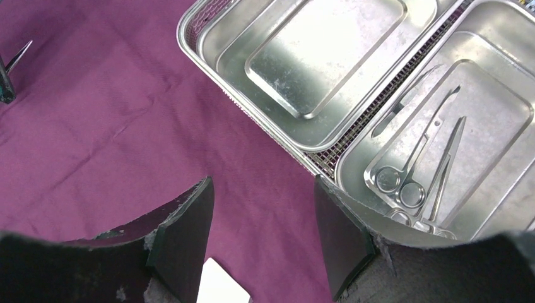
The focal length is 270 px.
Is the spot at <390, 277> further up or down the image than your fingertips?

down

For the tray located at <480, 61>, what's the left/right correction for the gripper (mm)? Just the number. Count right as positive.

227

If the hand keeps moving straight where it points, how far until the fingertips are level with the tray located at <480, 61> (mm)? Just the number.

172

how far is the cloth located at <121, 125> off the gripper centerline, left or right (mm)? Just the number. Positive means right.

-154

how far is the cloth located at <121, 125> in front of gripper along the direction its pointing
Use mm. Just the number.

125

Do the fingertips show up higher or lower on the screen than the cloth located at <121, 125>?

lower

